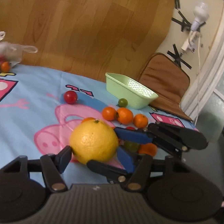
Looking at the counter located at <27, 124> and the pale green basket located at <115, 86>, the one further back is the pale green basket.
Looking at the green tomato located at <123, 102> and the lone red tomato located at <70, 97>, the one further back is the green tomato.
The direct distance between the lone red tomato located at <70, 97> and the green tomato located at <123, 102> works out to 15 cm.
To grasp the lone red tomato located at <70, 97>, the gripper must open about 3 cm.
